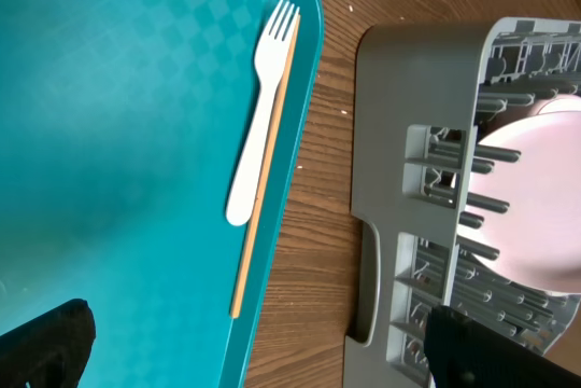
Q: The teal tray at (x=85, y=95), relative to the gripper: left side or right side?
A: Left.
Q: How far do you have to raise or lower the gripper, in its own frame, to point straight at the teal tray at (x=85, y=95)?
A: 3.7 centimeters up.
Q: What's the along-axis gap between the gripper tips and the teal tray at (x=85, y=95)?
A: Approx. 12.5 centimeters.
